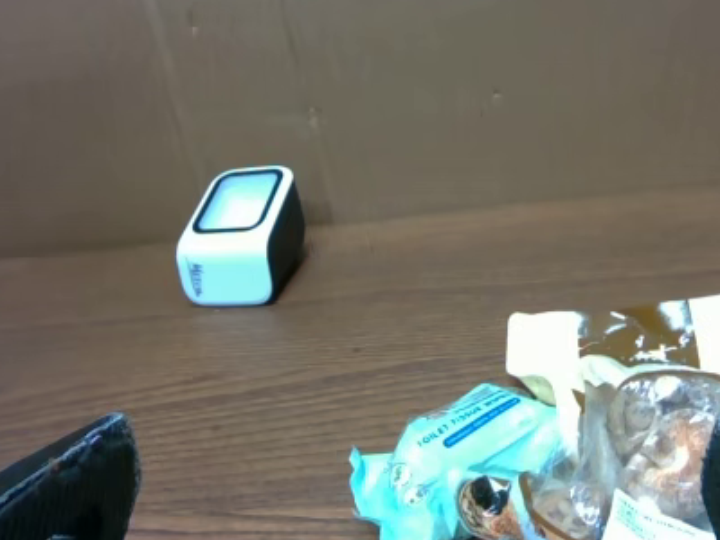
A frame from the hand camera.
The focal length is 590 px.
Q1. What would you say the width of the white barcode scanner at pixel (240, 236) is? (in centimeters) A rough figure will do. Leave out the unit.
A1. 11

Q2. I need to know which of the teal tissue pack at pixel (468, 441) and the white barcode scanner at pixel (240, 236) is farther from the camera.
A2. white barcode scanner

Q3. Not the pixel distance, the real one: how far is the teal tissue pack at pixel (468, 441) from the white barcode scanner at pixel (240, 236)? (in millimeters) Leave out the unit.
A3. 300

